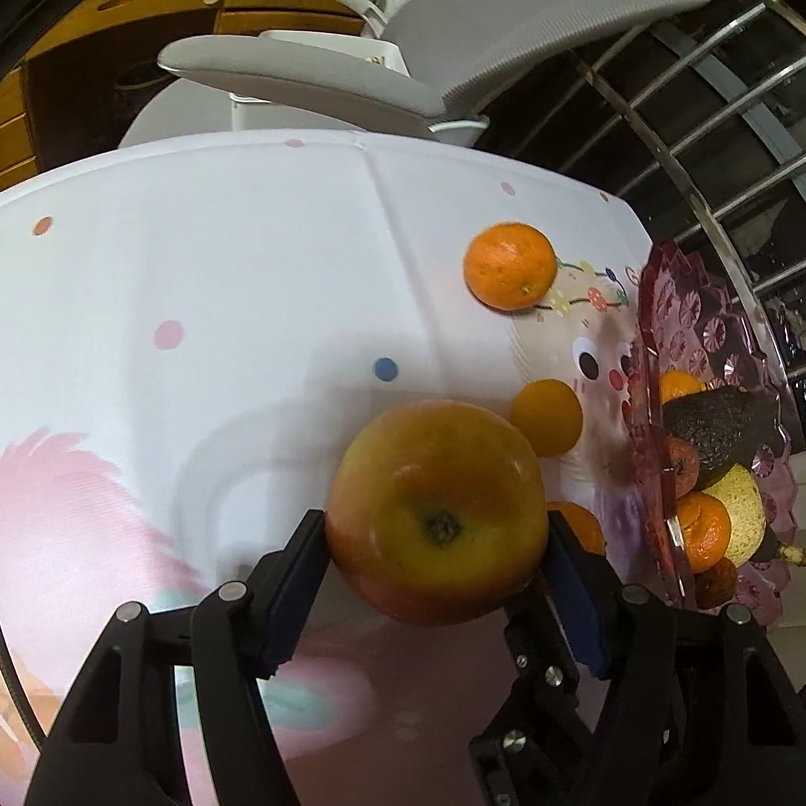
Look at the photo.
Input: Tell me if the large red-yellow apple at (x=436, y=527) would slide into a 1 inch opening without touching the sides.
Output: no
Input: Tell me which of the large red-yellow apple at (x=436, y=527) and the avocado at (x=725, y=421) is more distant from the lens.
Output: the avocado
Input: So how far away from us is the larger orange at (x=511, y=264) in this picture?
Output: approx. 0.158 meters
